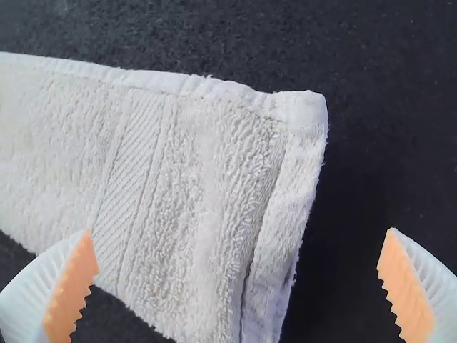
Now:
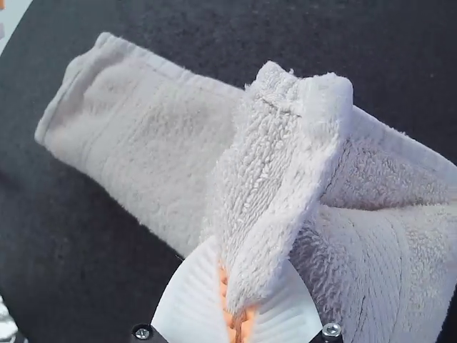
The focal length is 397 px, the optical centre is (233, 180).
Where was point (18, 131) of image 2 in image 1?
out of view
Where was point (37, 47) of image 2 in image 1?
out of view
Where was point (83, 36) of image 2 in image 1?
out of view
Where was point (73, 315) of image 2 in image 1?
out of view
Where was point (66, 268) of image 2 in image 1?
out of view
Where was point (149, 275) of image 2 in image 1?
out of view
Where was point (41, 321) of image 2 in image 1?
out of view
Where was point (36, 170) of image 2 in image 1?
out of view
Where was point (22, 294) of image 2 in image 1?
out of view
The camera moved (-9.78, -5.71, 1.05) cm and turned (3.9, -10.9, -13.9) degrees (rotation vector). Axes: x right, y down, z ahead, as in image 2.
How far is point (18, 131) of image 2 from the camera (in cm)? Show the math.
Same point in image 1: out of view, so can't triangulate
Estimated depth ≈ 36.4 cm
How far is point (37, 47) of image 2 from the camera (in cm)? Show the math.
Same point in image 1: out of view, so can't triangulate
Estimated depth ≈ 39.1 cm
